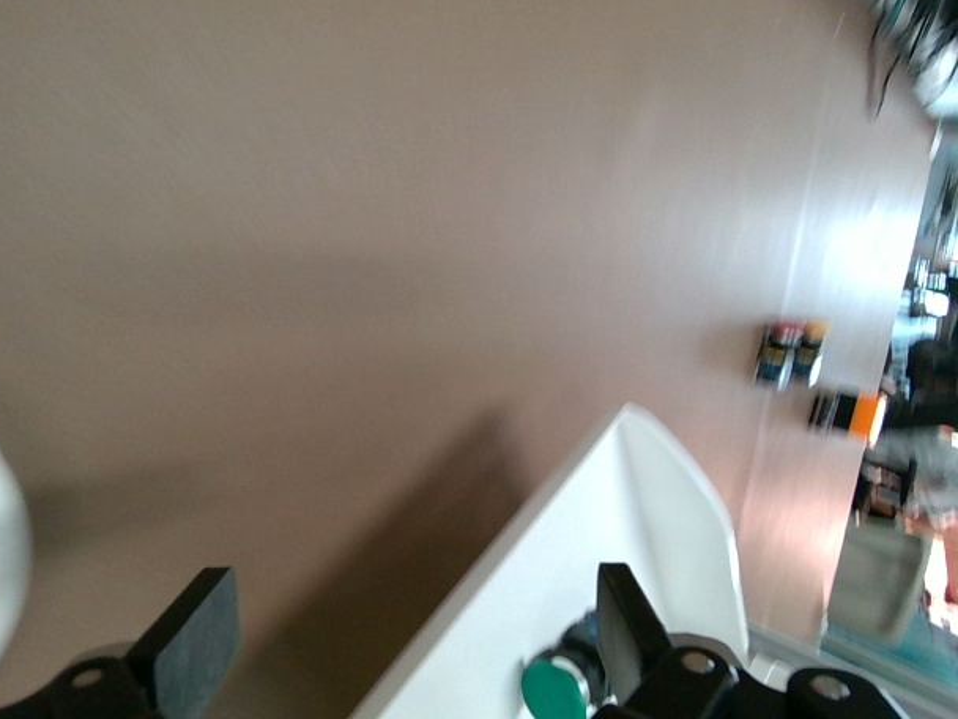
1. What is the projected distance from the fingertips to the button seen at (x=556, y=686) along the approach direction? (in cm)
15.1 cm
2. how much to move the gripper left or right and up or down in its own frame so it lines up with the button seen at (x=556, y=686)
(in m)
0.063 m to the right, 0.134 m down
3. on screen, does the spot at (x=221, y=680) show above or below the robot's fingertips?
below
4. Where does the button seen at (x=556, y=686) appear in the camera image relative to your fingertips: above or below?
below
